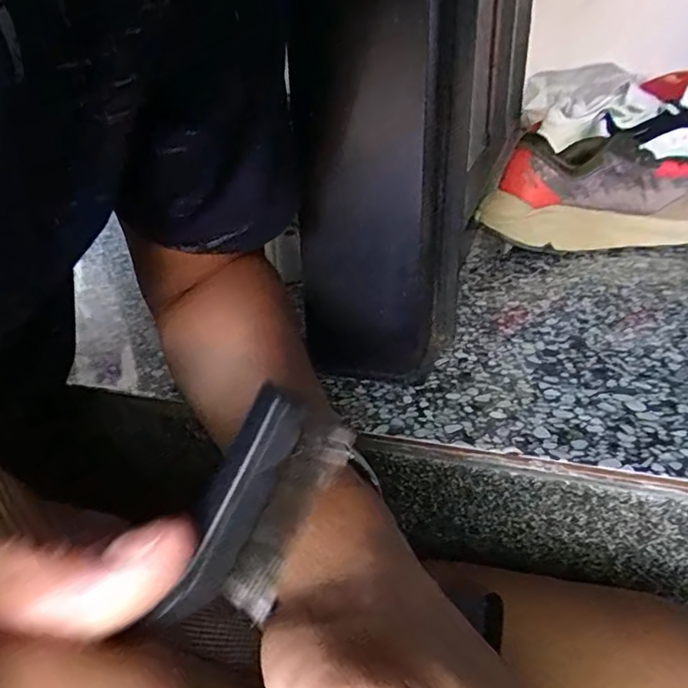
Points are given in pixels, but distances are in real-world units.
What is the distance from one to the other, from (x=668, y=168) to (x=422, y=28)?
0.45 metres

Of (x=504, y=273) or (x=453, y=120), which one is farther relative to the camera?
(x=504, y=273)

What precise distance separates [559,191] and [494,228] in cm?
7.0

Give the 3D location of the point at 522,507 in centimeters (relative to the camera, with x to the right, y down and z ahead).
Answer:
(9.9, 9.1, 30.4)

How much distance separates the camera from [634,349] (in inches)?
16.19

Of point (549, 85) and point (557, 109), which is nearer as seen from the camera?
point (557, 109)

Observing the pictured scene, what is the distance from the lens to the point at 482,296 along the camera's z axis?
0.51m

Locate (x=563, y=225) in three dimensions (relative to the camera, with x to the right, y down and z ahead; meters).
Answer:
(0.225, -0.119, 0.588)

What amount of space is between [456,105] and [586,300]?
0.750ft

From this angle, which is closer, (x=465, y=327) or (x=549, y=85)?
(x=465, y=327)

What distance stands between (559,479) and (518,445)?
0.03 metres

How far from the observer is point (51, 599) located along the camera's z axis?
8.8 cm

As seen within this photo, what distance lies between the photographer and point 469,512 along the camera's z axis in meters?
0.32

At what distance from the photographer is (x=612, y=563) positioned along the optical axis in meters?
0.30

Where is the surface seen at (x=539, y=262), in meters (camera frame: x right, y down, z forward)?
(0.207, -0.085, 0.604)

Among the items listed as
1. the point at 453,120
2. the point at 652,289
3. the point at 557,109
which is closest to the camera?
the point at 453,120

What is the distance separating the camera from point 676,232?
0.62 metres

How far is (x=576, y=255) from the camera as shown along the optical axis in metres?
0.61

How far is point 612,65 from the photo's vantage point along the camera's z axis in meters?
1.46

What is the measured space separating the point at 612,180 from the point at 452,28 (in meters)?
0.34

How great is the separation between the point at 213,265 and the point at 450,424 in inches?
6.40

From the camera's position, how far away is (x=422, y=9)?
0.948ft

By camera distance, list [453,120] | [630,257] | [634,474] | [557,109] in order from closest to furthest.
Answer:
[634,474] → [453,120] → [630,257] → [557,109]
